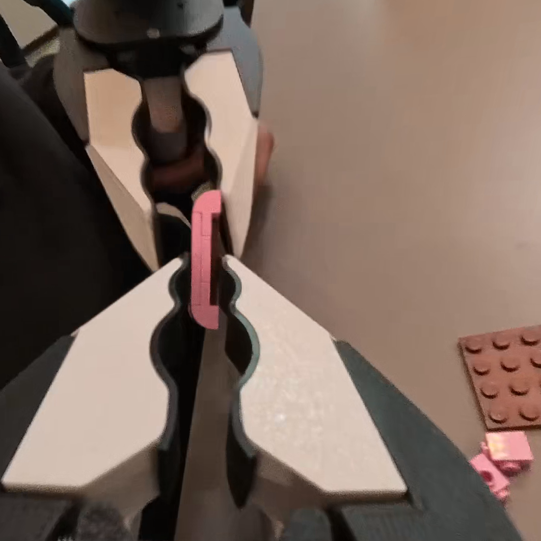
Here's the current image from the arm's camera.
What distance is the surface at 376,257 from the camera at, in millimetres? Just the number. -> 194
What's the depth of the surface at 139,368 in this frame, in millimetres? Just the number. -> 81
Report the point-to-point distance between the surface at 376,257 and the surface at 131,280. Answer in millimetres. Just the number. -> 122
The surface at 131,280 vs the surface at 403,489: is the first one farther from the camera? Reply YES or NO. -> YES
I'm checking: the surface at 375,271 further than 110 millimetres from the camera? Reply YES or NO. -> YES
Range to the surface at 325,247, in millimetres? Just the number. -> 208
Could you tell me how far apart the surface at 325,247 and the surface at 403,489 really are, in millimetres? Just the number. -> 149
